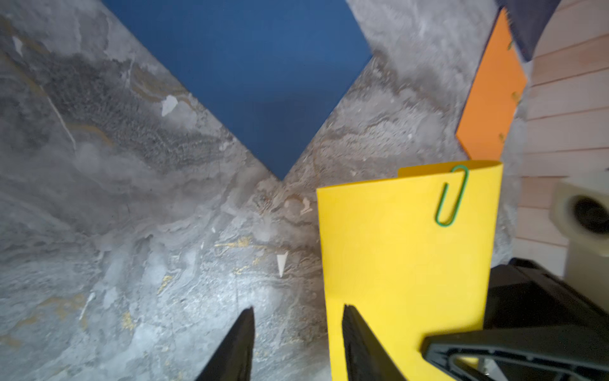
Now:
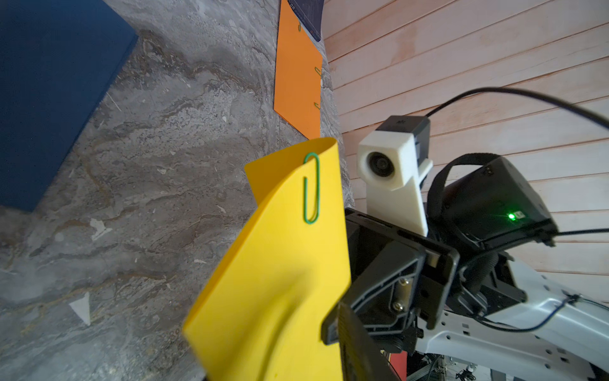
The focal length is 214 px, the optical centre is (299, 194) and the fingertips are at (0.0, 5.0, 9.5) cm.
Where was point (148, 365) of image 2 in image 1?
[299, 331]
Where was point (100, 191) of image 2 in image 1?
[315, 177]
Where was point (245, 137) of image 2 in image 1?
[421, 158]
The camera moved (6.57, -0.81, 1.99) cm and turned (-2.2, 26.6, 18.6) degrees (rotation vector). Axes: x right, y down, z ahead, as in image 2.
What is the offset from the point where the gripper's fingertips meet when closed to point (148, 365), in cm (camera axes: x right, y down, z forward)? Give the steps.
In image 1: (299, 331)
Lens distortion: small
Without the rotation = (299, 331) rotated by (2.2, -26.6, -18.6) degrees = (243, 337)
Disparity in x = 243 − 148 = 95 px
Pixels from centre = 243 − 299 = -56 px
Depth = (focal length × move right − pixels from centre × move ahead) ÷ disparity = (214 × 6.57 − (-56) × 1.99) ÷ 95 = (1405.98 − (-111.44)) ÷ 95 = 1517.42 ÷ 95 = 16.0 cm
Right of the camera ≈ -11.3 cm
Down from the camera ≈ 12.0 cm
From the fingertips = (right, down, depth) − fingertips = (-11.3, 12.0, 16.0) − (0.0, 5.0, 9.5) = (-11.3, 7.0, 6.5) cm
Between the fingers? no
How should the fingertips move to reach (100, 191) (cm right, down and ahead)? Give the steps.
In image 1: (315, 177)
Lens distortion: small
Without the rotation = (315, 177) rotated by (2.2, -26.6, -18.6) degrees = (204, 180)
Disparity in x = 204 − 100 = 104 px
Pixels from centre = 204 − 299 = -95 px
Depth = (focal length × move right − pixels from centre × move ahead) ÷ disparity = (214 × 6.57 − (-95) × 1.99) ÷ 104 = (1405.98 − (-189.05)) ÷ 104 = 1595.03 ÷ 104 = 15.3 cm
Right of the camera = (x − centre x) × depth ÷ focal length = (100 − 299) × 15.3 ÷ 214 = -14.2 cm
Down from the camera = (y − centre y) × depth ÷ focal length = (191 − 194) × 15.3 ÷ 214 = -0.2 cm
From the fingertips = (right, down, depth) − fingertips = (-14.2, -0.2, 15.3) − (0.0, 5.0, 9.5) = (-14.2, -5.2, 5.8) cm
Between the fingers? no
